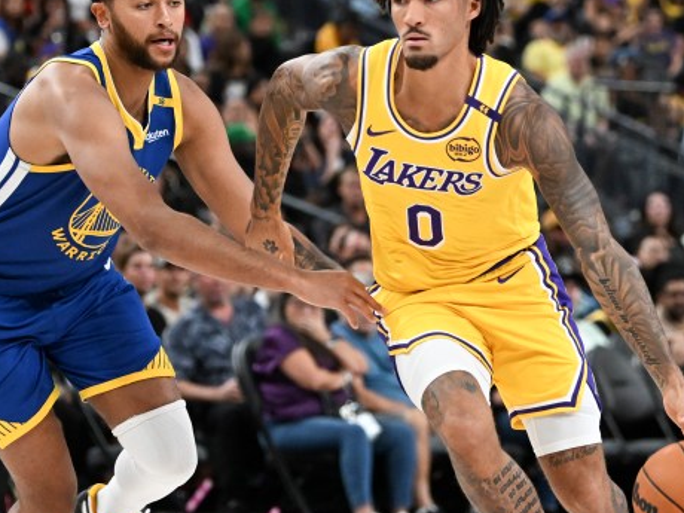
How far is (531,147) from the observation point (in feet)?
21.6

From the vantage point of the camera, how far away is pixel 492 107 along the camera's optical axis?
263 inches

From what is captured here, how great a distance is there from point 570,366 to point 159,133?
1503 millimetres

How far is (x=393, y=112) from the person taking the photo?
6.78m

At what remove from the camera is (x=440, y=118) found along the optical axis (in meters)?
6.73

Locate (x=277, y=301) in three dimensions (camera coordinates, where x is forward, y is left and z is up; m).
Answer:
(13.37, 0.41, -0.28)

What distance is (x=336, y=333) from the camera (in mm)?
13759

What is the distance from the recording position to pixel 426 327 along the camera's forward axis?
22.0 feet

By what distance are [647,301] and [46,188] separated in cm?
191

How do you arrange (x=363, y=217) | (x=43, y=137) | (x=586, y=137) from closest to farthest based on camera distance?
(x=43, y=137)
(x=363, y=217)
(x=586, y=137)

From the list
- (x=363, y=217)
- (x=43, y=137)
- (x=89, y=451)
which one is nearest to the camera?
(x=43, y=137)

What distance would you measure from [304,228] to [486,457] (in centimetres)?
1055

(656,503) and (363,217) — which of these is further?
(363,217)

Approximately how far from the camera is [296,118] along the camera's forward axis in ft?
23.1

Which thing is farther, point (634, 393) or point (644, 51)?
point (644, 51)

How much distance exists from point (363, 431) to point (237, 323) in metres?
1.41

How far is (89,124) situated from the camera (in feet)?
20.4

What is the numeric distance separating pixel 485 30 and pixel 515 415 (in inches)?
50.6

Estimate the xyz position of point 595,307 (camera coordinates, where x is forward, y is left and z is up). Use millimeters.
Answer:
(14882, -1790, -357)

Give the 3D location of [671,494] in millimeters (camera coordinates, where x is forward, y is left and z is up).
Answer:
(6636, -1039, -750)

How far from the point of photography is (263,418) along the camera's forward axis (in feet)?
42.6

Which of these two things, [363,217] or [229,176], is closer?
[229,176]

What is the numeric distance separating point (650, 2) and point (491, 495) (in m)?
18.2
